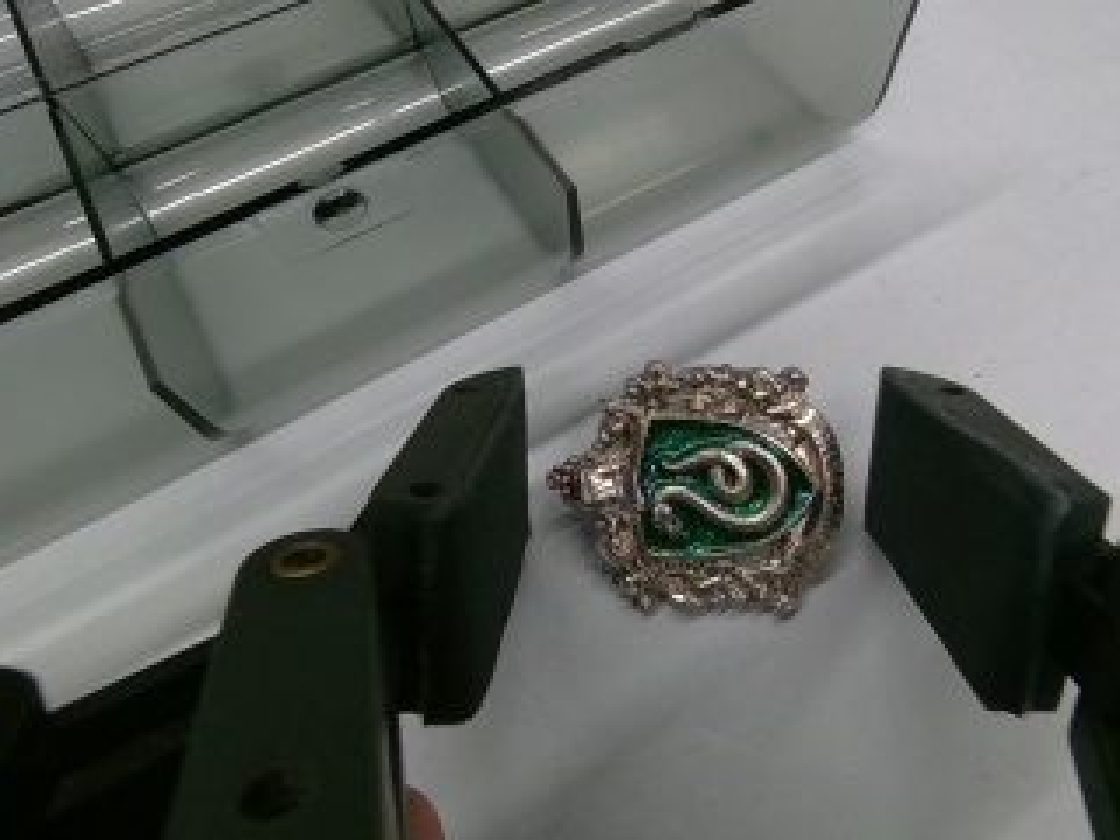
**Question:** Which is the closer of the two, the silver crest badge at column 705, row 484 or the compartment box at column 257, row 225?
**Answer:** It's the compartment box.

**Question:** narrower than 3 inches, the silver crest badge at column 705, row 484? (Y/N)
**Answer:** Y

